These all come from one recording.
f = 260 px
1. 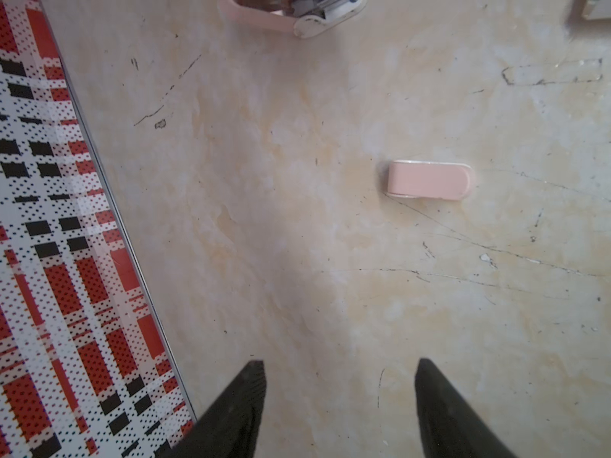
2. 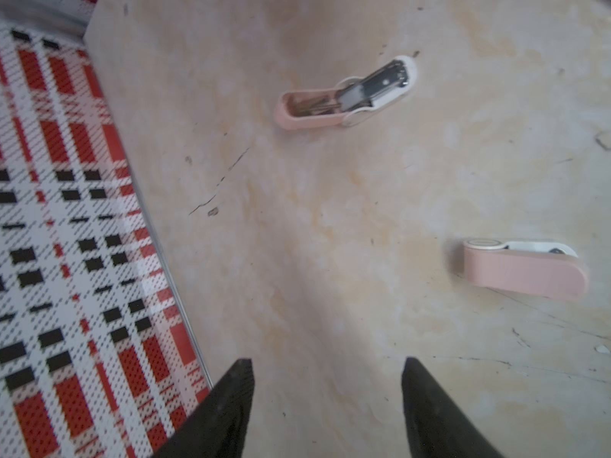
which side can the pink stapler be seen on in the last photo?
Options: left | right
right
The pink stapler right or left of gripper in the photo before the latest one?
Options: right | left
right
